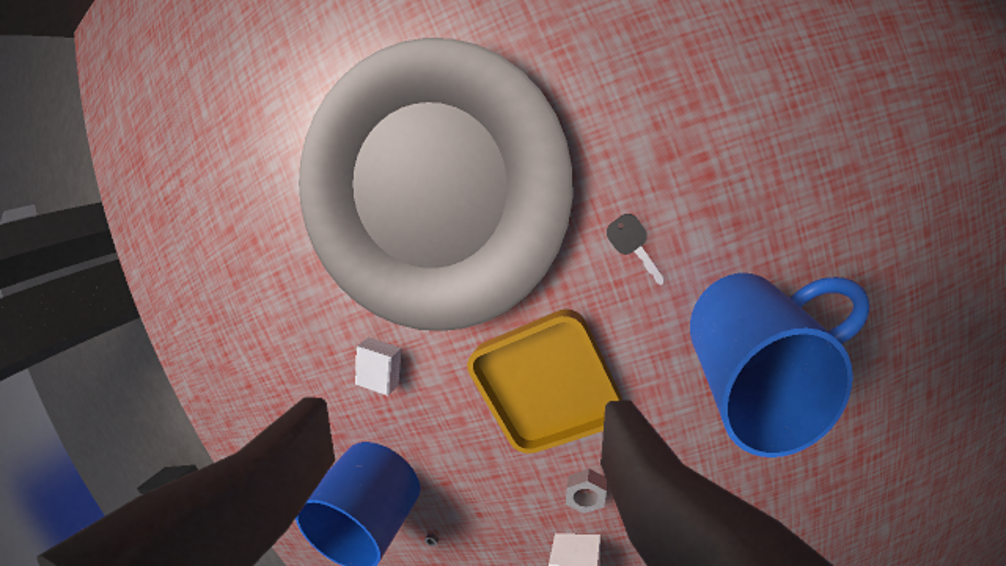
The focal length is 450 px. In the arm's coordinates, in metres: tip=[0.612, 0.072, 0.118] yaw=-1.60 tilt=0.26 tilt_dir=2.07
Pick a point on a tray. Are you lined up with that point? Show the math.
Tray: pixel (544, 381)
Spot straight below the gripper: (562, 253)
Offset right in the picture ≈ -0.009 m
Offset up in the picture ≈ -0.096 m
Picture right, in the arm's axes = (cos(yaw), sin(yaw)) = (cos(-1.60), sin(-1.60)) = (-0.029, -1.000)
Picture up, in the arm's axes = (-sin(yaw), cos(yaw)) = (1.000, -0.029)
Move = offset right × picture right + offset up × picture up = -0.009 × (-0.029, -1.000) + (-0.096) × (1.000, -0.029) = (-0.096, 0.012) m
Goal = tip + move = (0.612, 0.072) + (-0.096, 0.012) = (0.516, 0.084) m
Length of the move = √((-0.096)² + 0.012²) = 0.097 m
Lined up (within 0.02 m)? 0.097 ≥ 0.02, so no
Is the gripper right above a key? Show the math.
Key: pixel (632, 241)
Spot straight below the gripper: (562, 253)
Offset right in the picture ≈ 0.047 m
Offset up in the picture ≈ 0.011 m
Picture right, in the arm's axes = (cos(yaw), sin(yaw)) = (cos(-1.60), sin(-1.60)) = (-0.029, -1.000)
Picture up, in the arm's axes = (-sin(yaw), cos(yaw)) = (1.000, -0.029)
Move = offset right × picture right + offset up × picture up = 0.047 × (-0.029, -1.000) + 0.011 × (1.000, -0.029) = (0.010, -0.047) m
Goal = tip + move = (0.612, 0.072) + (0.010, -0.047) = (0.622, 0.025) m
Length of the move = √(0.010² + (-0.047)²) = 0.048 m
Lined up (within 0.02 m)? 0.048 ≥ 0.02, so no
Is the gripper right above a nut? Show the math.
Nut: pixel (587, 499)
Spot straight below the gripper: (562, 253)
Offset right in the picture ≈ 0.032 m
Offset up in the picture ≈ -0.204 m
Picture right, in the arm's axes = (cos(yaw), sin(yaw)) = (cos(-1.60), sin(-1.60)) = (-0.029, -1.000)
Picture up, in the arm's axes = (-sin(yaw), cos(yaw)) = (1.000, -0.029)
Move = offset right × picture right + offset up × picture up = 0.032 × (-0.029, -1.000) + (-0.204) × (1.000, -0.029) = (-0.205, -0.026) m
Goal = tip + move = (0.612, 0.072) + (-0.205, -0.026) = (0.407, 0.046) m
Length of the move = √((-0.205)² + (-0.026)²) = 0.207 m
Lined up (within 0.02 m)? 0.207 ≥ 0.02, so no
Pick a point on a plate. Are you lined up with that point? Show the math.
Plate: pixel (436, 184)
Spot straight below the gripper: (562, 253)
Offset right in the picture ≈ -0.087 m
Offset up in the picture ≈ 0.045 m
Picture right, in the arm's axes = (cos(yaw), sin(yaw)) = (cos(-1.60), sin(-1.60)) = (-0.029, -1.000)
Picture up, in the arm's axes = (-sin(yaw), cos(yaw)) = (1.000, -0.029)
Move = offset right × picture right + offset up × picture up = -0.087 × (-0.029, -1.000) + 0.045 × (1.000, -0.029) = (0.048, 0.086) m
Goal = tip + move = (0.612, 0.072) + (0.048, 0.086) = (0.660, 0.158) m
Length of the move = √(0.048² + 0.086²) = 0.098 m
Lined up (within 0.02 m)? 0.098 ≥ 0.02, so no
